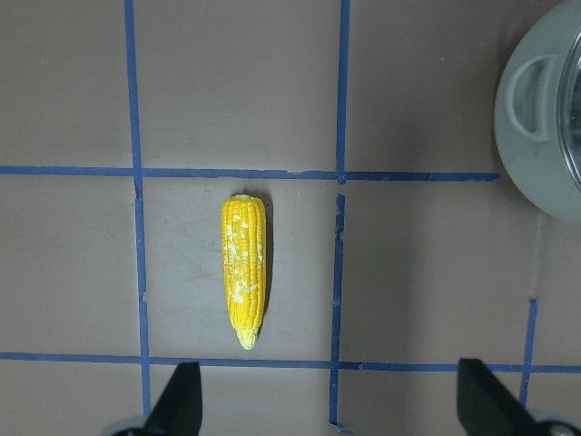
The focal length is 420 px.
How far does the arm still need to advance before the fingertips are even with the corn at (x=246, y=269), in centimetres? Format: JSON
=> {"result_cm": 31.4}
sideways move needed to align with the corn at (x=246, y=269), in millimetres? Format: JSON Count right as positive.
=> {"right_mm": -65}
